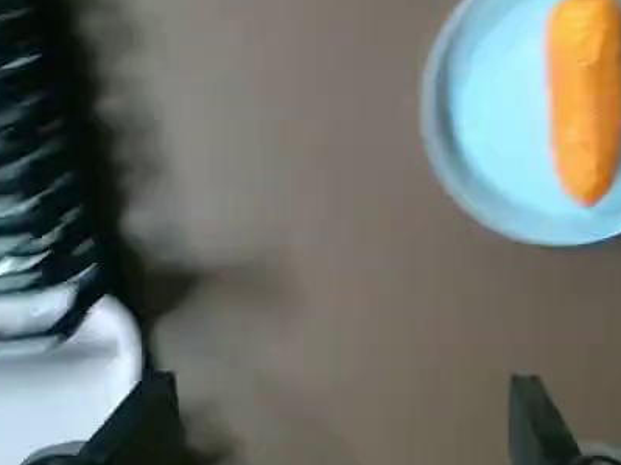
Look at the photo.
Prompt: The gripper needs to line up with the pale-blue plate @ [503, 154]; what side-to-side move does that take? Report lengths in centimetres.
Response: Right by 8.8 cm

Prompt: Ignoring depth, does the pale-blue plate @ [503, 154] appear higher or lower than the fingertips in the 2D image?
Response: Higher

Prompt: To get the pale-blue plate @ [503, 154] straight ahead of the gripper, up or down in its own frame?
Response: Up

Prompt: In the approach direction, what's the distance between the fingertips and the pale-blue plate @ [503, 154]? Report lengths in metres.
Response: 0.245 m

